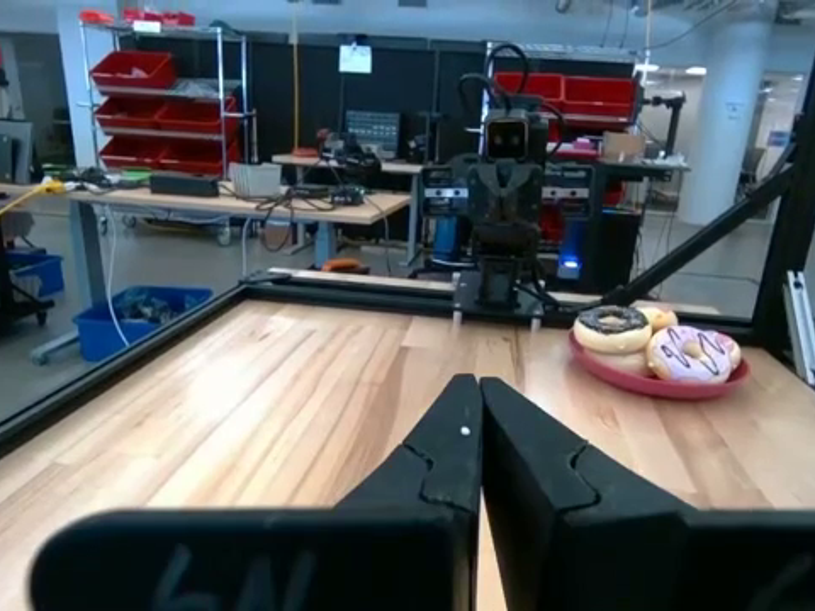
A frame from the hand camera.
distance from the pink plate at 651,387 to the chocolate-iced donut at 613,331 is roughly 2.8 in
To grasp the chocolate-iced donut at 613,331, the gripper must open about 3.1 in.
